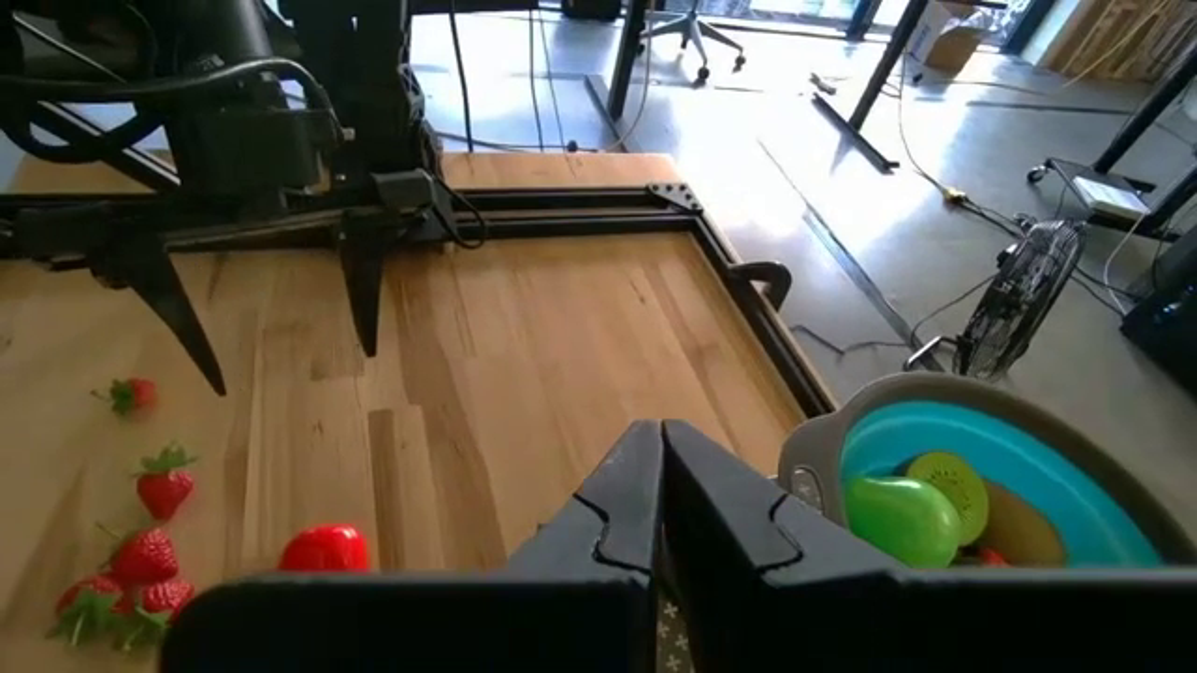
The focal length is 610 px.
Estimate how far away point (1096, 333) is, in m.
2.417
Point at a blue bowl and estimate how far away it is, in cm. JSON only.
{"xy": [908, 429], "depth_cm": 35.3}
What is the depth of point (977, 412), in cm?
35.9
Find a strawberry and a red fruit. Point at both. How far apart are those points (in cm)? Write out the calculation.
Strawberry: at (163, 483), depth ≈ 41.2 cm
Red fruit: at (326, 548), depth ≈ 39.8 cm
Offset across the image ≈ 12.6 cm
Depth offset = 41.2 − 39.8 = 1.4 cm
Straight-line distance = √(offset across the image² + depth offset²) = √(12.6² + 1.4²) = 12.7 cm
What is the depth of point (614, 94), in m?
2.768
